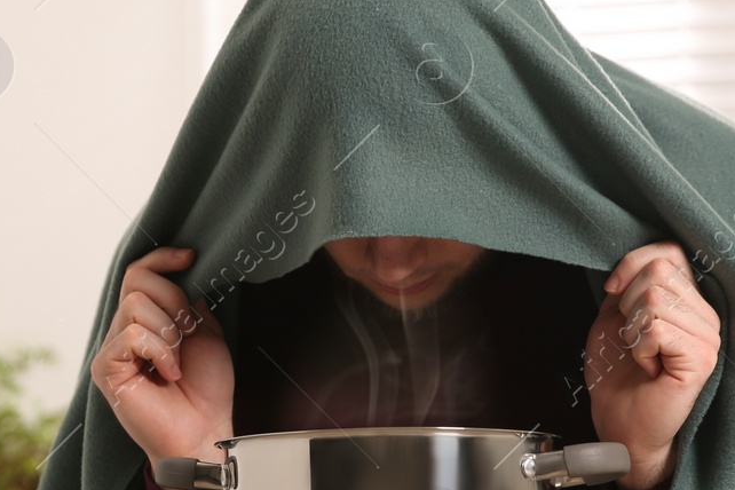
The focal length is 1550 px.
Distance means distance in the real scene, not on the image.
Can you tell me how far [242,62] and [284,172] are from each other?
90 mm

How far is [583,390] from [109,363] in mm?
299

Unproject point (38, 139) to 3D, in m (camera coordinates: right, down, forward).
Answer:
(-0.66, -0.21, 3.06)

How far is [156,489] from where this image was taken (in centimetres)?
91

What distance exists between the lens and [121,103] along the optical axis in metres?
3.06

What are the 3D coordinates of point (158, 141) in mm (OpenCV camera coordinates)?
(-414, -205, 3048)

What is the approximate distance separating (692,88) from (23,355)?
1.35 meters

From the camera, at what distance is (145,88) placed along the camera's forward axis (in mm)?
3069

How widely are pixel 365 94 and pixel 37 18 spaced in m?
2.42

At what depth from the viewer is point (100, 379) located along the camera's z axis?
861 millimetres

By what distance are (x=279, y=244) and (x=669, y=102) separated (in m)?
0.33

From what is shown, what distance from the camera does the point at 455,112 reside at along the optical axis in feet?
2.70

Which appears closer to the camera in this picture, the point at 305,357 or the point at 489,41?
the point at 489,41

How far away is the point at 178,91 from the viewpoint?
306 centimetres

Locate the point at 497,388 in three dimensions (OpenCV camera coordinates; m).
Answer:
(0.08, 0.09, 1.02)

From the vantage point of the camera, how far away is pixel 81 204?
3032 millimetres

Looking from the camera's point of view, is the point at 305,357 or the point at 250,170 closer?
the point at 250,170

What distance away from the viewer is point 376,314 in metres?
1.00

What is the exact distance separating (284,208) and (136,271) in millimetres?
116

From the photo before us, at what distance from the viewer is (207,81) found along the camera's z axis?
0.90m

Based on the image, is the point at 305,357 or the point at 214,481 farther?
the point at 305,357
